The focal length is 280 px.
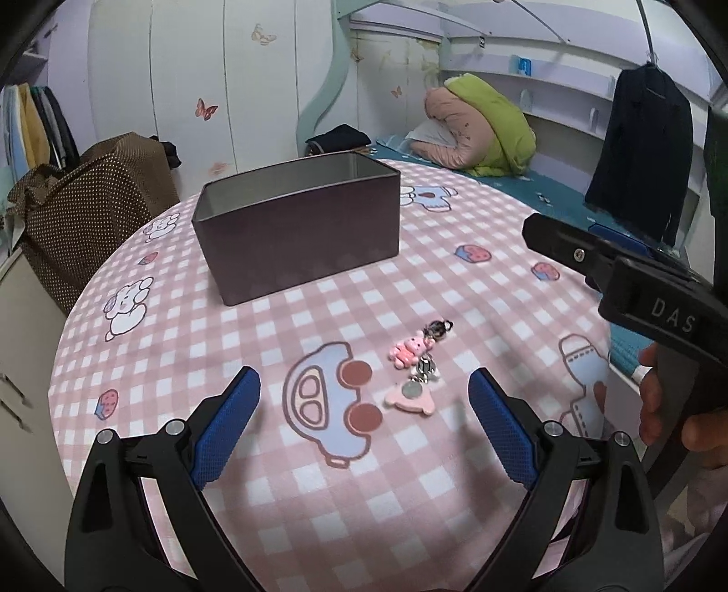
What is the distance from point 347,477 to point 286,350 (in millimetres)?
80

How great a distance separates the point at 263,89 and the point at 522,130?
1407 millimetres

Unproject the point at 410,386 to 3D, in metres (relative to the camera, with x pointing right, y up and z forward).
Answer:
(0.023, -0.047, 0.133)

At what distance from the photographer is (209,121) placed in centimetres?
107.9

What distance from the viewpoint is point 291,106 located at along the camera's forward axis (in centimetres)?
127.7

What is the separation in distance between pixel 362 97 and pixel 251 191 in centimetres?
167.0

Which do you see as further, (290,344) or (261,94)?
(261,94)

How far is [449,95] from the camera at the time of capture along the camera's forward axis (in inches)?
47.44

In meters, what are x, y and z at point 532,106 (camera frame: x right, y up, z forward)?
(1.008, 1.118, 1.173)

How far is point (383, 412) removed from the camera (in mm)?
125

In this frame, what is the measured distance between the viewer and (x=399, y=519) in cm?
8.5

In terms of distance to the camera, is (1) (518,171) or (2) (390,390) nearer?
(2) (390,390)

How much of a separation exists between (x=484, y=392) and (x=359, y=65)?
187.3cm

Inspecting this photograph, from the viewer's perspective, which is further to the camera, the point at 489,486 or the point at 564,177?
the point at 564,177

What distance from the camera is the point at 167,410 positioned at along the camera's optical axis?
119 mm

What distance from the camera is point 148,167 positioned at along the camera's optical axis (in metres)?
0.633

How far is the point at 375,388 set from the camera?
135 mm

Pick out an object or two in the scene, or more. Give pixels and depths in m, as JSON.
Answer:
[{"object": "keychain charms", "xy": [409, 351], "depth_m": 0.147}, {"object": "pink-and-white checked cloth", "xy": [364, 477], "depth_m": 0.100}, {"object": "open tin", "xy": [295, 246], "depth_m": 0.180}]
